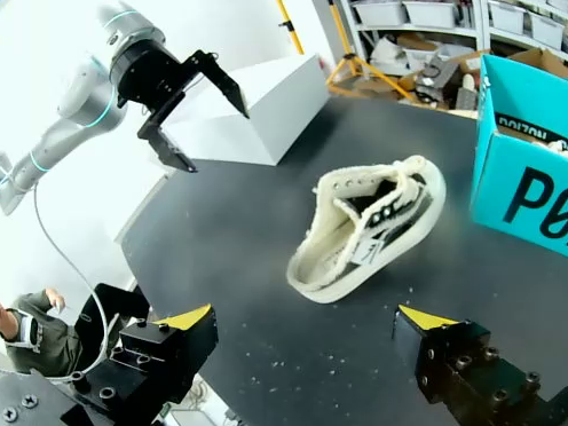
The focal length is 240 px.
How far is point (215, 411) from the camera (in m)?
0.798
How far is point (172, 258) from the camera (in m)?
0.459
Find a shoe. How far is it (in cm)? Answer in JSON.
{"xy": [369, 230], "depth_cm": 25.6}
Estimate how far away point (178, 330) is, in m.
0.071
